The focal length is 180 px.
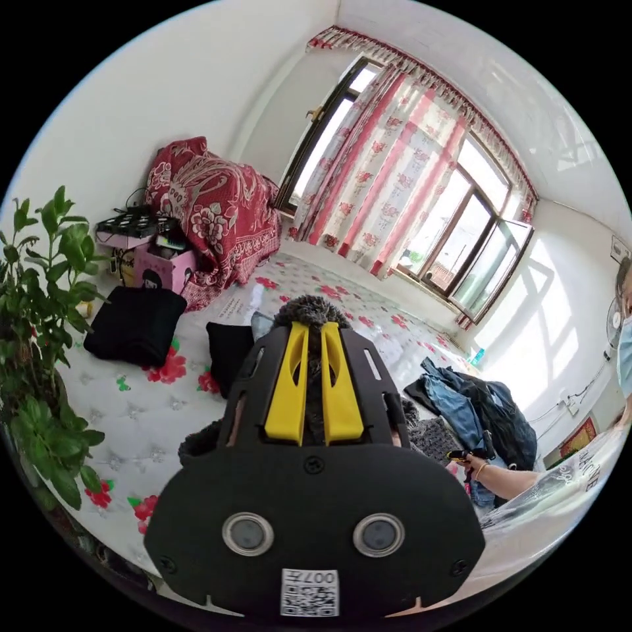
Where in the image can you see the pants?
[313,311]

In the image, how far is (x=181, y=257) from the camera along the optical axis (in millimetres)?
532

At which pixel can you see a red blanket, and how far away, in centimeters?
[210, 198], 54.0 centimeters

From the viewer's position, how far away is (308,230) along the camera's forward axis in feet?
4.740

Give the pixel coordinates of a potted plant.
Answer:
[39,330]

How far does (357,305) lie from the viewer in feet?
4.828

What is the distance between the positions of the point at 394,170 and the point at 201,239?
1551 millimetres

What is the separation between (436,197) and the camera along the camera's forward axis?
1.310m

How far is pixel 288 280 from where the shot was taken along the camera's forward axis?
1272 mm

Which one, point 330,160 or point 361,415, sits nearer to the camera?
point 361,415

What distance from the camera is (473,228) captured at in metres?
1.709

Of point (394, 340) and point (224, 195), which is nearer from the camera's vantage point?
point (224, 195)

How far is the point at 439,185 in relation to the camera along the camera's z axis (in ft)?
4.055

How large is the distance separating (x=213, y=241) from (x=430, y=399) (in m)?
1.250

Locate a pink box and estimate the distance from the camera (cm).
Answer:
[165,264], 47.2 cm

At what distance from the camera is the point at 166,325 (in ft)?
1.427

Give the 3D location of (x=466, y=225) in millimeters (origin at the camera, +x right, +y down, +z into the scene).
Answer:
(1886, -1202, 1698)

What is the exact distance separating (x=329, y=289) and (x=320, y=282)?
9.9 cm

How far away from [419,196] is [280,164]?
1.268 m

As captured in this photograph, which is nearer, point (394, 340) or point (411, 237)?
point (394, 340)

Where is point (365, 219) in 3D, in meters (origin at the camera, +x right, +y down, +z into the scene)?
(0.411, -0.872, 1.433)
